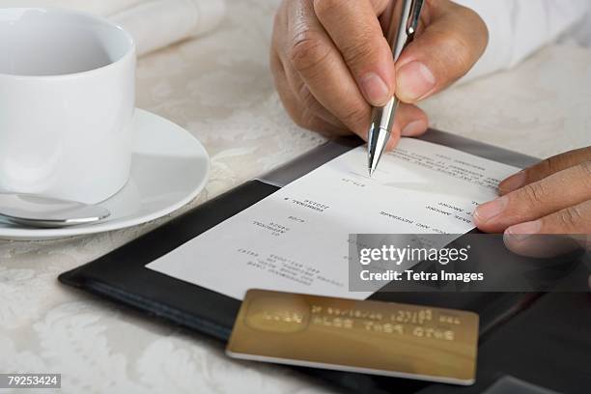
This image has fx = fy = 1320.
measured depth of the white paper receipt at [332, 214]:
53.3cm
the white paper receipt at [332, 214] span:
15.3cm
the gold credit card at [357, 336] real-world length:
8.3cm
the gold credit card at [357, 336] camera distance:
45.5cm
